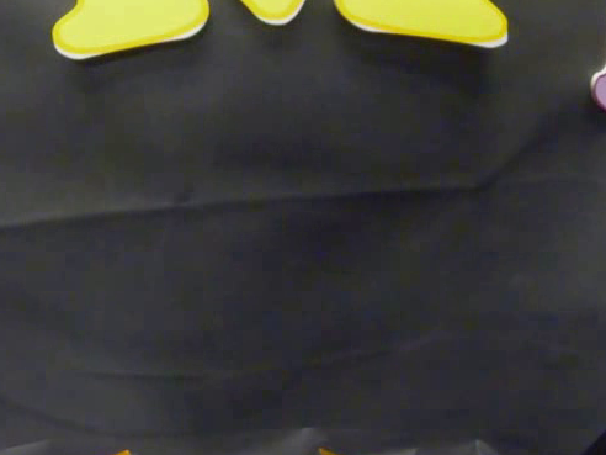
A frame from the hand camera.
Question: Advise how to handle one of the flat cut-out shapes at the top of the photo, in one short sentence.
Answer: Grip it gently by its edge so it doesn't bend or tear.

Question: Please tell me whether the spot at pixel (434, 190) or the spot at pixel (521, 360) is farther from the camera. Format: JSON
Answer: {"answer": "spot at pixel (521, 360)"}

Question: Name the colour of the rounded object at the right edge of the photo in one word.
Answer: Purple

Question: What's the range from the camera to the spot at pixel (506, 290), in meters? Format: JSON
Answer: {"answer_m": 0.528}

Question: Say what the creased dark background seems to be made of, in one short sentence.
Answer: It seems to be made of a thin, flexible sheet such as cloth or plastic.

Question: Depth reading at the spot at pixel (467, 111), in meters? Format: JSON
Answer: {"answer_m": 0.354}

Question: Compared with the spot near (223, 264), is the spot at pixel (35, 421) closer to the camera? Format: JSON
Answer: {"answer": false}

